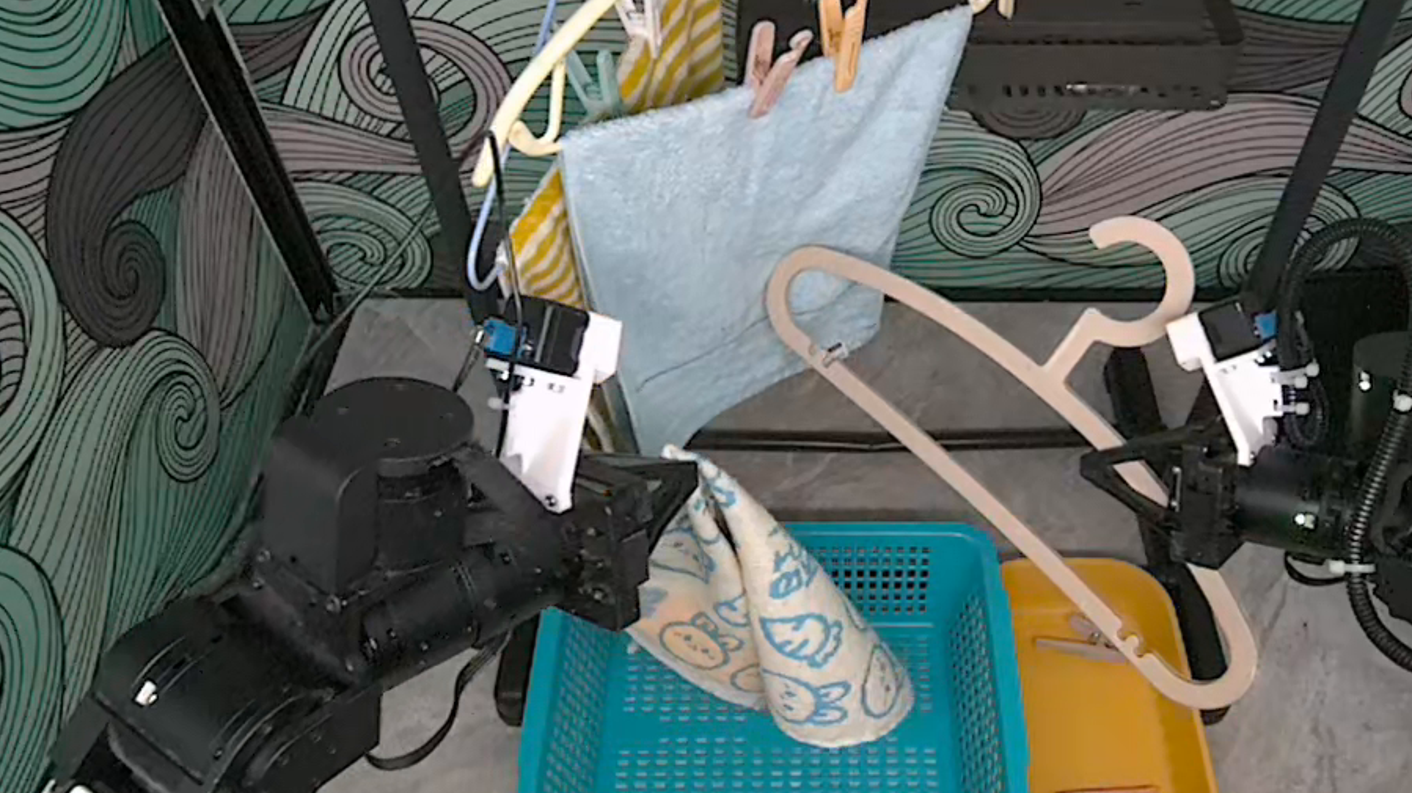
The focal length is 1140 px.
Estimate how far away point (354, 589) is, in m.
0.42
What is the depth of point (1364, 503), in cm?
56.4
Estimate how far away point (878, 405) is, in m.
0.81
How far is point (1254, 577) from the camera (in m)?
1.02
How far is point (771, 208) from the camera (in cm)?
74.8
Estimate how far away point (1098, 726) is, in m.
0.91
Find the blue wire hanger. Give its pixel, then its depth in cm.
(478, 233), 56.1 cm
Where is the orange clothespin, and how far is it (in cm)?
(841, 32), 67.0 cm
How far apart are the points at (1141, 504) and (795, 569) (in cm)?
21.3
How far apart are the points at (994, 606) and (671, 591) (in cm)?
28.7
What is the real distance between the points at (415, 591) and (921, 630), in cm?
58.6
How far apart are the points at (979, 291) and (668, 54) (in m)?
0.62
